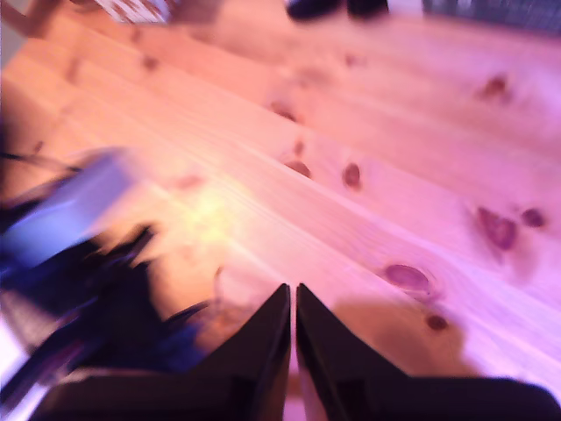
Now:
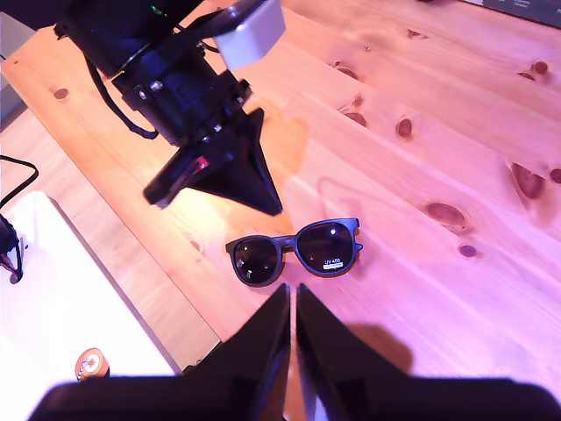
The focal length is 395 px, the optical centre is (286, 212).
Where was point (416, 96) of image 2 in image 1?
[362, 136]
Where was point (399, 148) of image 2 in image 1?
[348, 201]
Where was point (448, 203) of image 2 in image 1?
[409, 264]
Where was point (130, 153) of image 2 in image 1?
hidden
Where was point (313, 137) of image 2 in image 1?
[255, 195]
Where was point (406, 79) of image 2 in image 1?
[348, 116]
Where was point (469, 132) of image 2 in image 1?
[424, 174]
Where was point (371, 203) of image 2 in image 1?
[323, 270]
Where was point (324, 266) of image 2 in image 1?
hidden
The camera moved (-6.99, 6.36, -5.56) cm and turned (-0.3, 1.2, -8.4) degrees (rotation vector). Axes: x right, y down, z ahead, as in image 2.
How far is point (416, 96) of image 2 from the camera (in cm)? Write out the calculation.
Same point in image 1: (362, 136)
Lens distortion: small
Corrected for the turn = (362, 136) rotated by (0.3, -1.2, 8.4) degrees = (364, 145)
Disparity in x = 364 - 416 = -52 px
Pixels from centre = 364 - 286 = 78 px
Depth = (focal length × move right - pixels from centre × move ahead) / disparity = (395 × (-6.99) - 78 × (-5.56)) / (-52) = (-2761.05 - (-433.68)) / (-52) = -2327.37 / (-52) = 44.8 cm
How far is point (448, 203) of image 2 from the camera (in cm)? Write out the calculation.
Same point in image 1: (409, 264)
Lens distortion: small
Corrected for the turn = (409, 264) rotated by (0.3, -1.2, 8.4) degrees = (391, 278)
Disparity in y = 278 - 203 = 75 px
Pixels from centre = 278 - 212 = 66 px
Depth = (focal length × move down - pixels from centre × move ahead) / disparity = (395 × 6.36 - 66 × (-5.56)) / 75 = (2512.2 - (-366.96)) / 75 = 2879.16 / 75 = 38.4 cm
